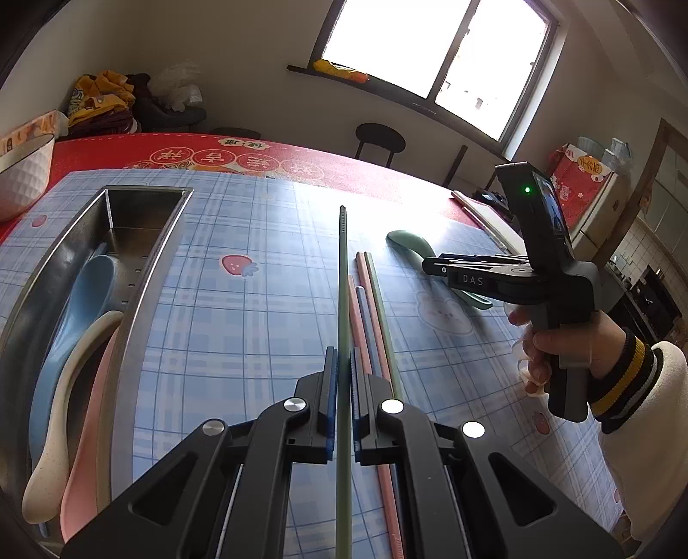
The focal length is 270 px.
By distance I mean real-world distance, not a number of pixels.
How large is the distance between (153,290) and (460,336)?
0.797ft

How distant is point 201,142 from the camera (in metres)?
0.38

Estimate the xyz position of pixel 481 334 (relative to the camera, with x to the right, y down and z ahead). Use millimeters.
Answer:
(139, 48, 234)

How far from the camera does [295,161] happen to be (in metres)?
0.41

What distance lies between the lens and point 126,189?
0.16m

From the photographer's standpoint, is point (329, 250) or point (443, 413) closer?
point (443, 413)

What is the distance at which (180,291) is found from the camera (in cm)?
16.0

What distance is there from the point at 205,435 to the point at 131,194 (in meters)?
0.21

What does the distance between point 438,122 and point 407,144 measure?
229 mm

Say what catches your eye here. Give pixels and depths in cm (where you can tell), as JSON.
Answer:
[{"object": "steel tray", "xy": [150, 266], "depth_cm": 11.7}, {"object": "long green chopstick", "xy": [342, 266]}, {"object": "white bowl", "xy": [21, 172]}]

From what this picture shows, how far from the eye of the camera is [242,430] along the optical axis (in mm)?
72

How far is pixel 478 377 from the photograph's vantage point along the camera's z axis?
0.626ft

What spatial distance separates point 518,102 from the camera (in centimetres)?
118.6

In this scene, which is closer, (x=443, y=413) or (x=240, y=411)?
(x=240, y=411)

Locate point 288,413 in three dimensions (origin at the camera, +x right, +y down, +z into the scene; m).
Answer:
(-0.017, 0.040, 0.075)

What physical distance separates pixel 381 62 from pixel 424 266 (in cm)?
133.5

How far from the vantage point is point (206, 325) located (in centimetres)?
15.0
